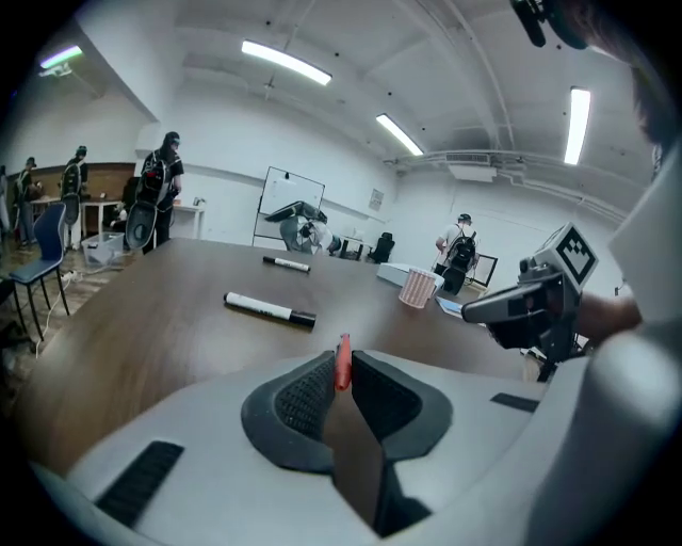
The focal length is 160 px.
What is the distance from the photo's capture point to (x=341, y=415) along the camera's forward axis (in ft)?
0.377

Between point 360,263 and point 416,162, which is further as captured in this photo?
point 416,162

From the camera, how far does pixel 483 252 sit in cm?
261.7

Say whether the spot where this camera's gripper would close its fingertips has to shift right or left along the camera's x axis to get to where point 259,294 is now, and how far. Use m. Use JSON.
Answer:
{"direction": "left", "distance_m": 0.157}

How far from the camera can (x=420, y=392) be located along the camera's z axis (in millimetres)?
53

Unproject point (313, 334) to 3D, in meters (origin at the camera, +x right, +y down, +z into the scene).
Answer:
(-0.040, 0.087, 0.217)

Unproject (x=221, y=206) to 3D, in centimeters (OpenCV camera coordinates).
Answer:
(-223.2, -123.1, 242.2)

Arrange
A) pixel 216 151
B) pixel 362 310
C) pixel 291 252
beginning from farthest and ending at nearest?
pixel 216 151
pixel 291 252
pixel 362 310

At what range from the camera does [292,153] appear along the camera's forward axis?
268.5cm

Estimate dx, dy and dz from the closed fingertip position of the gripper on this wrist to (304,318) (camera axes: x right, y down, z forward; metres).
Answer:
(-0.064, 0.013, 0.116)

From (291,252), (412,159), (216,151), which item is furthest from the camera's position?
(412,159)

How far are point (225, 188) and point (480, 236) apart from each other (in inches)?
198.39

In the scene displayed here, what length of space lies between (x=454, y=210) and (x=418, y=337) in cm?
406.4

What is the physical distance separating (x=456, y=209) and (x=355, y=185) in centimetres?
247.6

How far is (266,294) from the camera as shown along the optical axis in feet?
0.913

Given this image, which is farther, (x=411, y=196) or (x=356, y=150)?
(x=411, y=196)

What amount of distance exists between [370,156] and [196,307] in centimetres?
468.0

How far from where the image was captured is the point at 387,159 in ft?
11.899

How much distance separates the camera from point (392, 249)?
4473 mm

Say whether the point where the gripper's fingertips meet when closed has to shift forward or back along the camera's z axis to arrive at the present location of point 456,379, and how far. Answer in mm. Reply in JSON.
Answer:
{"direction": "back", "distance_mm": 55}

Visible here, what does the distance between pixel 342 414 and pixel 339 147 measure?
4.230 metres

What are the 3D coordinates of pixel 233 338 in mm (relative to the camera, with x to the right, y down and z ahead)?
(-127, 77, 159)

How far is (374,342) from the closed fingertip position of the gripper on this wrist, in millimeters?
142

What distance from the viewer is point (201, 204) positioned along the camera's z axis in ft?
7.203

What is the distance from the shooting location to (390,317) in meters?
0.335

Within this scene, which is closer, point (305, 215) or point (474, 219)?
point (305, 215)

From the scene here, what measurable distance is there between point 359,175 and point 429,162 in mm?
1713
